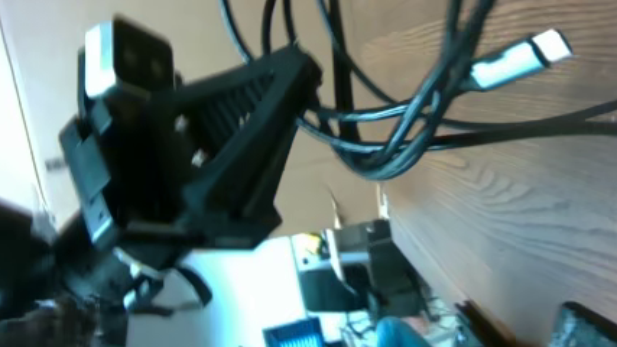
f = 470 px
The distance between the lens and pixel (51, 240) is 24.1cm.
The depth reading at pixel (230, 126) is 22.2cm.
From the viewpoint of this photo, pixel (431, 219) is 65.9cm away.
